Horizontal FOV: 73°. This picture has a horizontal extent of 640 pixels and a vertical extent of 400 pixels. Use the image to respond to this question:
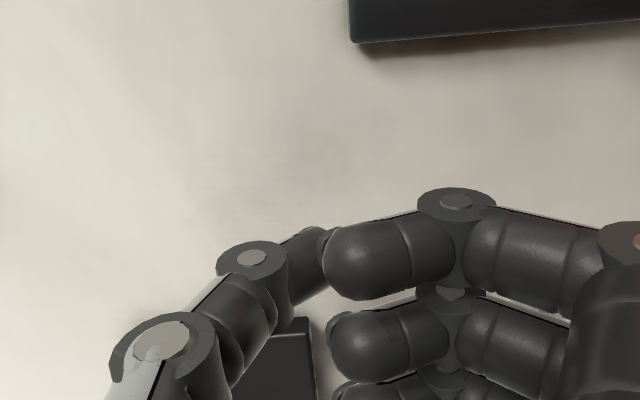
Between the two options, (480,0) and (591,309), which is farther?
(480,0)

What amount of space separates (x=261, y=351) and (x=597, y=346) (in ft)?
0.464

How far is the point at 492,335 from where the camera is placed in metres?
0.089

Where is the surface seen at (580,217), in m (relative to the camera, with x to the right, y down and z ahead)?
(0.100, 0.007, 0.166)

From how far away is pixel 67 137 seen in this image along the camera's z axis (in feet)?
0.485

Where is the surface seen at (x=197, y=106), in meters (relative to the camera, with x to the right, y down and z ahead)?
(-0.041, -0.031, 0.144)

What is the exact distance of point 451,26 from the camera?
128 mm

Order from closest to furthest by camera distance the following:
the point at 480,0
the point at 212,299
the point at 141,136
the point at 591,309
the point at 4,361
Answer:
1. the point at 591,309
2. the point at 212,299
3. the point at 480,0
4. the point at 141,136
5. the point at 4,361

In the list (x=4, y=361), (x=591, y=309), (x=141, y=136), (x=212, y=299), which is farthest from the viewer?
(x=4, y=361)

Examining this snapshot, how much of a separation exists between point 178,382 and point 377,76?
0.106 metres

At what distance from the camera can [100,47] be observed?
136mm

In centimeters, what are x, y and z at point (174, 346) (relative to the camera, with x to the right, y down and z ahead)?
(-2.9, 2.9, 8.6)

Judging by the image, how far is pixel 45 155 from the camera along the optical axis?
5.92 inches

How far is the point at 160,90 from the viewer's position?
0.142 metres

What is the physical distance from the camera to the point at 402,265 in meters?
0.082

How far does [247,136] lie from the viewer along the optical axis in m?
0.149

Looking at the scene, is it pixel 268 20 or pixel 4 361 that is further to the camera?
pixel 4 361

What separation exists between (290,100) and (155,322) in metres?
0.082

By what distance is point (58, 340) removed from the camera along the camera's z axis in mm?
186

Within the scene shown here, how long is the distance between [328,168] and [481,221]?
0.079 metres

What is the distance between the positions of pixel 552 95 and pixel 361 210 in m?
0.076

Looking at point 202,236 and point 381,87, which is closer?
point 381,87

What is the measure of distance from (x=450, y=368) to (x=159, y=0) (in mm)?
130
